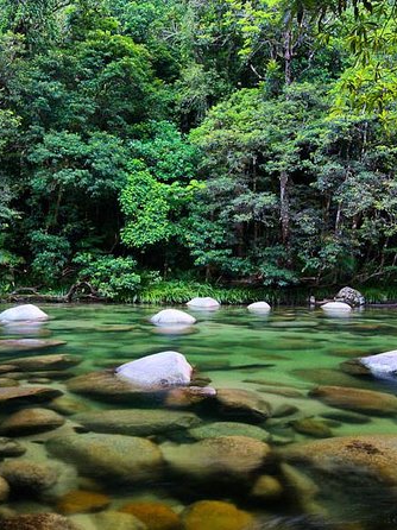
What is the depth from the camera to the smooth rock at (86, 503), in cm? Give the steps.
Opposite edges: (57, 502), (110, 499)
Real span parallel to the image plane ≈ 24.5 cm
Apparent span = √((110 - 57)² + (502 - 499)²) = 53 px
Focal length ≈ 490 px
Depth = focal length × real span / apparent span = 490 × 24.5 / 53 = 226.5 cm
